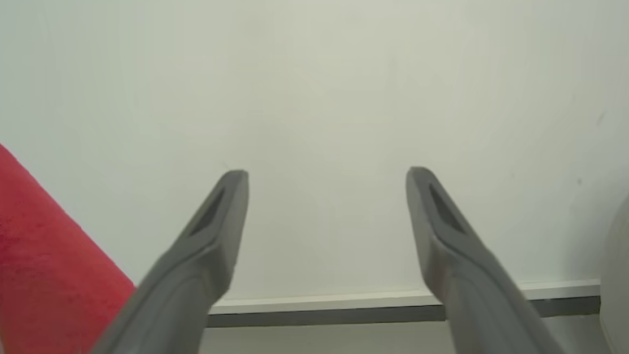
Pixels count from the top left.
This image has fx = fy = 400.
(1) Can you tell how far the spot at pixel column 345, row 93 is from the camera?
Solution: 58.5 cm.
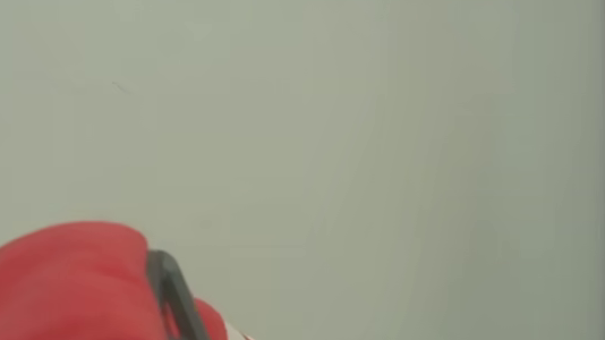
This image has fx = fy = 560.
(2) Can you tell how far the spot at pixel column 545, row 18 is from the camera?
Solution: 84.5 cm.
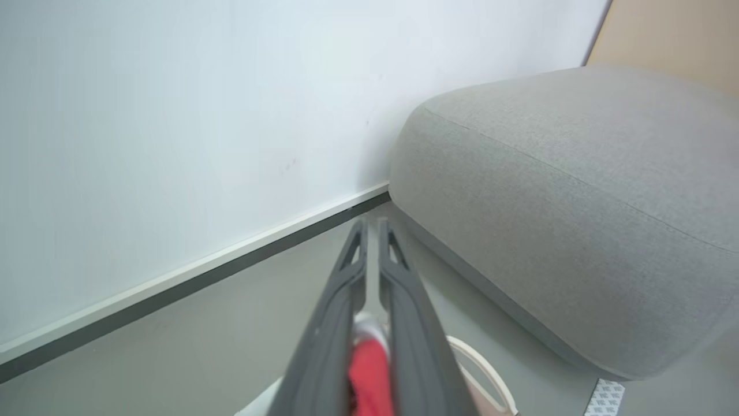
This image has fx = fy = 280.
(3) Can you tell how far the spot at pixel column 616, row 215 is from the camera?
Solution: 33.9 cm.
